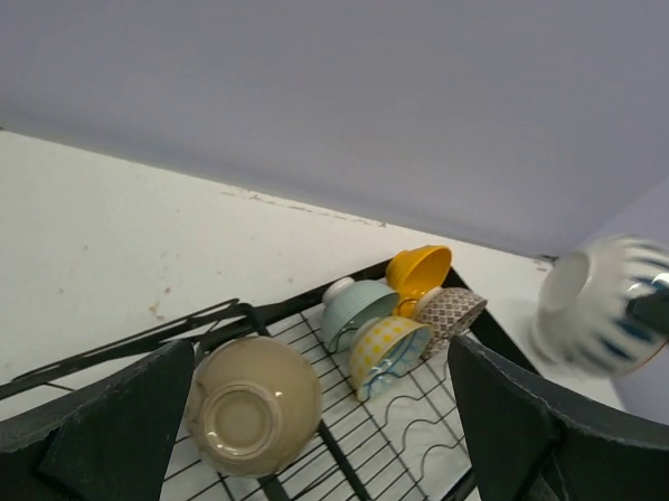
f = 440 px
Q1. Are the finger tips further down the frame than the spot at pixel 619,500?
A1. No.

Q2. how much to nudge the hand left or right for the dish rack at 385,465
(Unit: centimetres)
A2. My estimate is 5.4 cm to the right.

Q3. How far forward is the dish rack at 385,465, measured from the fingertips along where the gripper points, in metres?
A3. 0.085 m.

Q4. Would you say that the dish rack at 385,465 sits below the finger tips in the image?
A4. Yes.

